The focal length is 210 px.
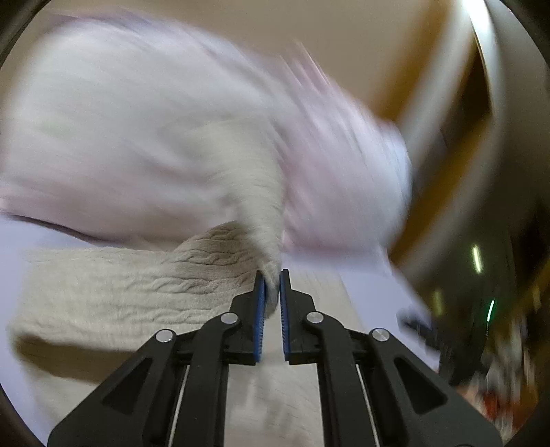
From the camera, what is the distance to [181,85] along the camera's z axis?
208 mm

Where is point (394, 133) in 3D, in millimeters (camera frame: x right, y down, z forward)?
(296, -226, 426)

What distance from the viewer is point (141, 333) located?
164mm

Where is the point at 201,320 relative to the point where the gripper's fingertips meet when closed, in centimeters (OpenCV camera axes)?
(-7.9, 6.9, 7.6)

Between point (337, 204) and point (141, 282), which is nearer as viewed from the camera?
point (141, 282)

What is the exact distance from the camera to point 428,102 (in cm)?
50.5

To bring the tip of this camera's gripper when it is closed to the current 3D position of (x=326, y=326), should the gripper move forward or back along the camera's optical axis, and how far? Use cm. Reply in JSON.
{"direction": "back", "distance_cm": 6.0}

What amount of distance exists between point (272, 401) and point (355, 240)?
425mm

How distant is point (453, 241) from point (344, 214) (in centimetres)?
161.6

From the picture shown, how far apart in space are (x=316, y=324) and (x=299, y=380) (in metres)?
0.196

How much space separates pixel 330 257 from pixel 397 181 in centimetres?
25.2

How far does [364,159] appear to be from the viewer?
1.303ft

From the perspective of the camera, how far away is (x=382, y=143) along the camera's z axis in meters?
0.401

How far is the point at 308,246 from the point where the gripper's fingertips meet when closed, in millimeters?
325

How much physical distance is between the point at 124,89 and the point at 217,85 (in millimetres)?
127

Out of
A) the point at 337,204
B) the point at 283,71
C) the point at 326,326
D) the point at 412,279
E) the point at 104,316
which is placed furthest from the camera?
the point at 412,279

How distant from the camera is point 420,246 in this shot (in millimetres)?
1544

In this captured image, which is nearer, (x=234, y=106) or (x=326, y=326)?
(x=326, y=326)

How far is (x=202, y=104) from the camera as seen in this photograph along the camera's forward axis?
0.768 ft

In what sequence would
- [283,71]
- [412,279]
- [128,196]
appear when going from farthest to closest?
[412,279] > [283,71] > [128,196]

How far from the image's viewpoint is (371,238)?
1.737 feet

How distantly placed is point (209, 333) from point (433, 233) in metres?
1.950

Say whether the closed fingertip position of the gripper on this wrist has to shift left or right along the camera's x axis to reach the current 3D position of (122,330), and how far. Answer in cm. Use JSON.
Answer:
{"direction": "left", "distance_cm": 15.1}

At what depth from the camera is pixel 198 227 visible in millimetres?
311

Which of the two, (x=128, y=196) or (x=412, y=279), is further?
(x=412, y=279)

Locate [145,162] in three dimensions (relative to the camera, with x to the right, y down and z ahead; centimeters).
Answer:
(-16.3, -8.0, 22.6)

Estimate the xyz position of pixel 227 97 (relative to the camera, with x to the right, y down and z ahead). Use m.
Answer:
(-0.063, -0.175, 0.247)
